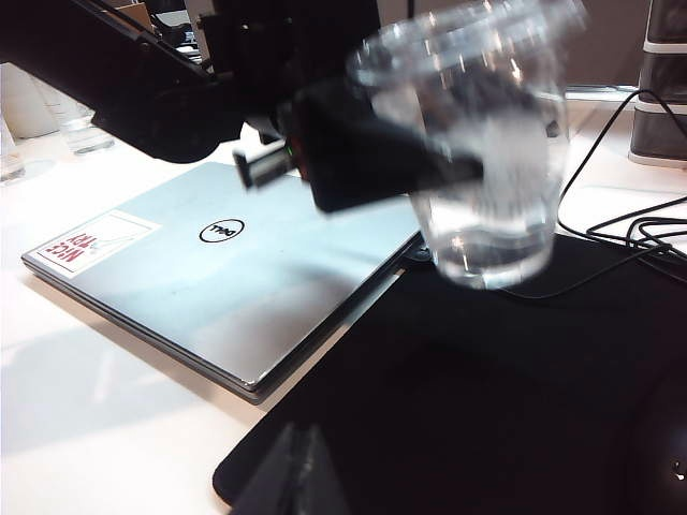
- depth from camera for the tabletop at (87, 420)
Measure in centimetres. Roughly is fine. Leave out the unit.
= 29
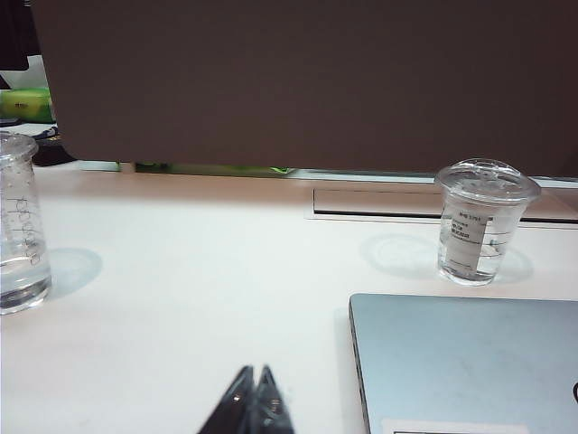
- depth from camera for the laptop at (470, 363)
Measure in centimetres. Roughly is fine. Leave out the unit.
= 30
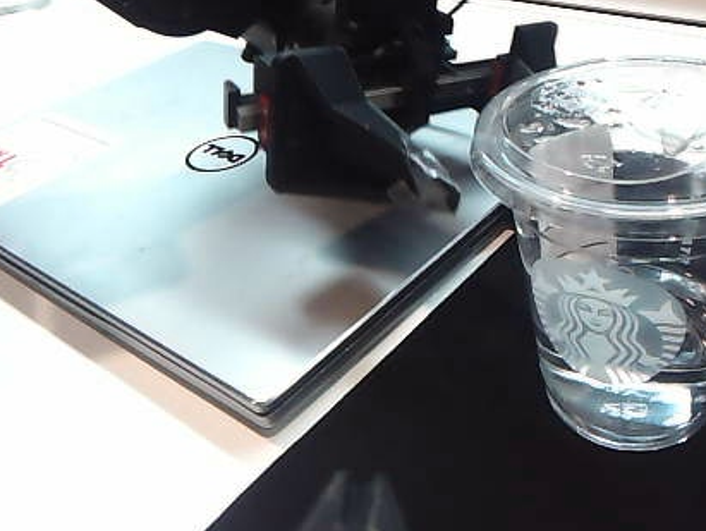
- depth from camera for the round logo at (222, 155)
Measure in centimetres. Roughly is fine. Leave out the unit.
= 44
